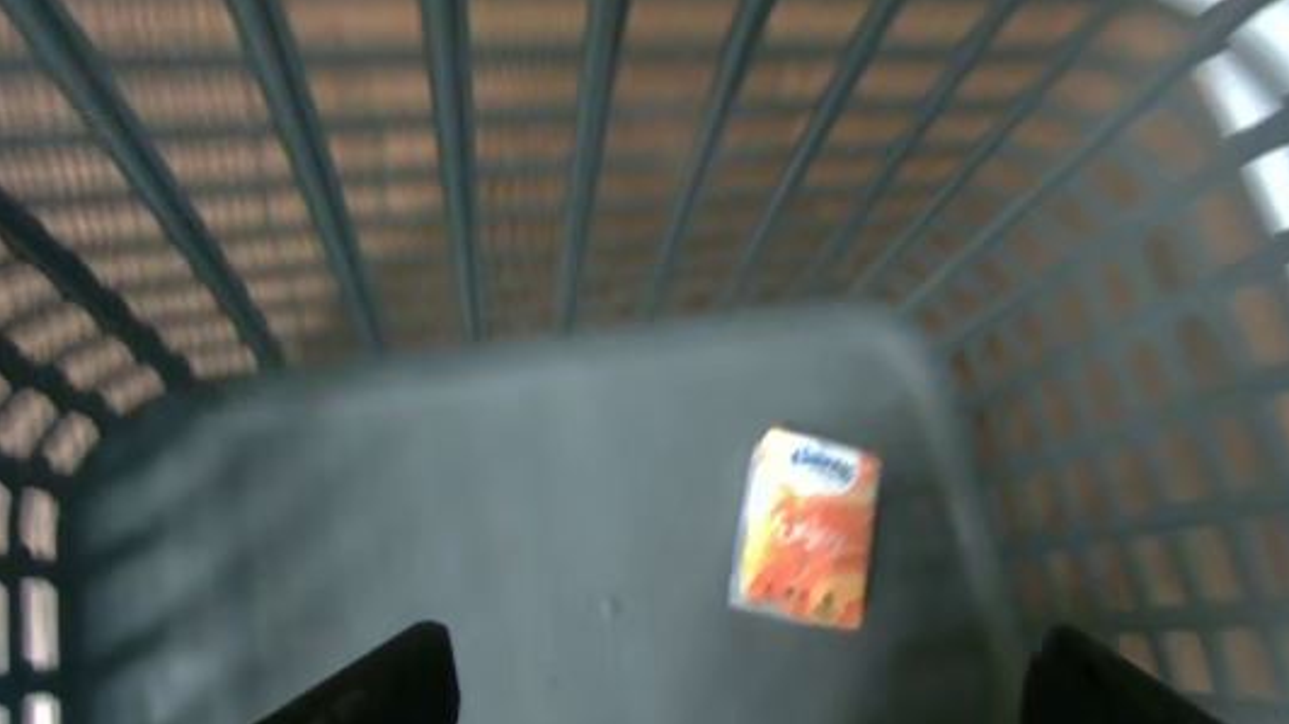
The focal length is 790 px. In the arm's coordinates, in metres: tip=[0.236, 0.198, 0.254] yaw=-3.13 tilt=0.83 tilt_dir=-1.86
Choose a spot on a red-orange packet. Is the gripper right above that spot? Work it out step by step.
Red-orange packet: pixel (810, 502)
Spot straight below the gripper: (547, 660)
Error right in the image ≈ 0.103 m
Error up in the image ≈ 0.066 m
Image right, in the arm's axes = (cos(yaw), sin(yaw)) = (cos(-3.13), sin(-3.13)) = (-1.000, -0.012)
Image up, in the arm's axes = (-sin(yaw), cos(yaw)) = (0.012, -1.000)
Move = error right × image right + error up × image up = 0.103 × (-1.000, -0.012) + 0.066 × (0.012, -1.000) = (-0.102, -0.067) m
Target = tip + move = (0.236, 0.198) + (-0.102, -0.067) = (0.134, 0.131) m
Length of the move = √((-0.102)² + (-0.067)²) = 0.122 m
Lined up (within 0.02 m)? 0.122 ≥ 0.02, so no
